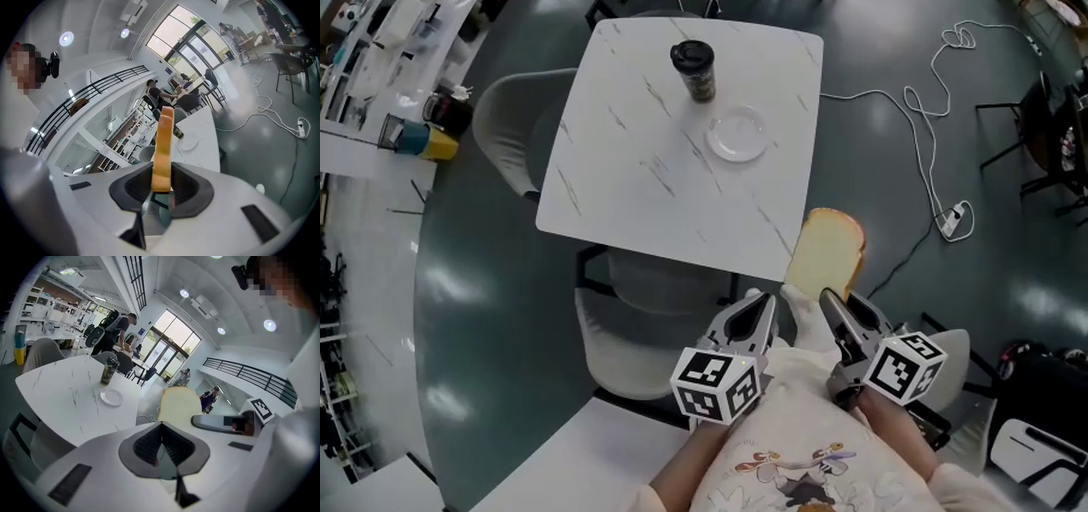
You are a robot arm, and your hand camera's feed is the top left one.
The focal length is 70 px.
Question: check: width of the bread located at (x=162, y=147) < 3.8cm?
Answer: yes

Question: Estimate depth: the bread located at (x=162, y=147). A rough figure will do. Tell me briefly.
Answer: Close to 10cm.

